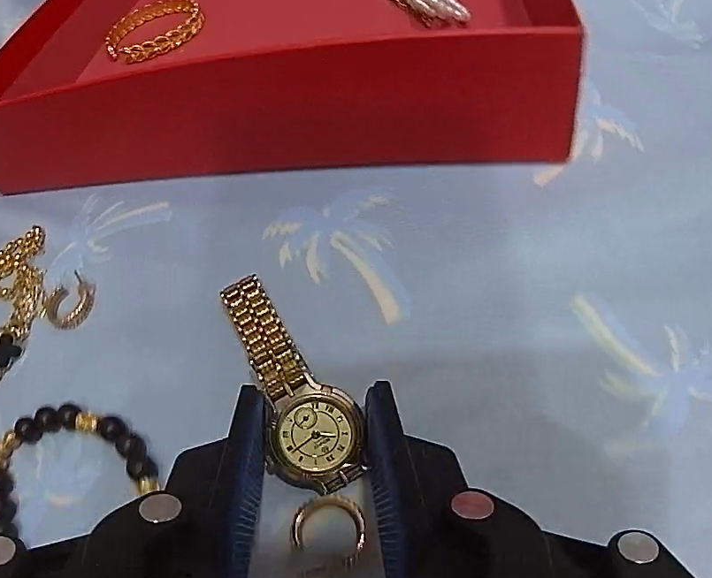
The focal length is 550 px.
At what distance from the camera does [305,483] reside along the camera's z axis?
119mm

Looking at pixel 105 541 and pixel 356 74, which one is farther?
pixel 356 74

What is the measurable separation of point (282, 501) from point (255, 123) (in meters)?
0.112

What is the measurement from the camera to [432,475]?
3.39 inches

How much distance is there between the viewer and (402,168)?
0.174 m

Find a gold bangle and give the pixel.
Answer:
(153, 27)

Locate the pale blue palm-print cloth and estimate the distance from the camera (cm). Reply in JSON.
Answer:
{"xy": [711, 293], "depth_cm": 12.9}

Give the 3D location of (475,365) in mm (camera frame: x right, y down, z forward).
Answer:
(29, 19, 132)

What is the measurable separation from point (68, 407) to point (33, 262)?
75 mm

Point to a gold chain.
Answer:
(14,284)

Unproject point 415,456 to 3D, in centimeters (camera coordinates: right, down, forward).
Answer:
(1.0, 2.9, 9.1)

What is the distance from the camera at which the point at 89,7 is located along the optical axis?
0.258 m

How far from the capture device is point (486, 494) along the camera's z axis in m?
0.080

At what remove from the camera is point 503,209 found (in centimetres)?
15.8

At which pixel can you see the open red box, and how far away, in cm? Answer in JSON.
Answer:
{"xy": [278, 116], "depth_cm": 16.1}

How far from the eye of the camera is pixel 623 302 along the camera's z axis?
13.4cm

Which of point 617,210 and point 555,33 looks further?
point 617,210

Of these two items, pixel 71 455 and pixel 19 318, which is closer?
pixel 71 455

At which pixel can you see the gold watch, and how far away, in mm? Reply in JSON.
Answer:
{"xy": [311, 429], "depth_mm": 117}

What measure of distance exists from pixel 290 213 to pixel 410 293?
5.0 centimetres

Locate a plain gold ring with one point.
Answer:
(328, 530)

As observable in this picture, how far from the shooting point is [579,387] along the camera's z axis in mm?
123

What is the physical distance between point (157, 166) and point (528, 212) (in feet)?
0.418
